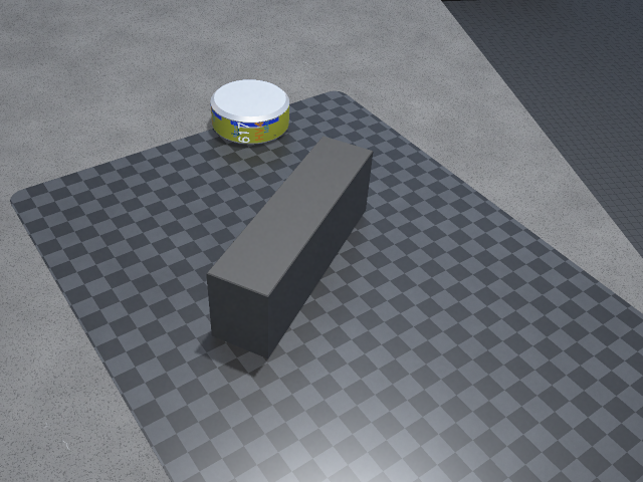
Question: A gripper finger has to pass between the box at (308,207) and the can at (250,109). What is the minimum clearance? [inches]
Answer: 3.9 inches

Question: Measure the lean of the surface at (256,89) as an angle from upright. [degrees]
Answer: 90 degrees

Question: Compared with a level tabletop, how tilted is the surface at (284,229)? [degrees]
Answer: 0 degrees

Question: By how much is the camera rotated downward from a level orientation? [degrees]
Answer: 42 degrees

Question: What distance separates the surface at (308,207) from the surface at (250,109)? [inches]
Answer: 8.3 inches

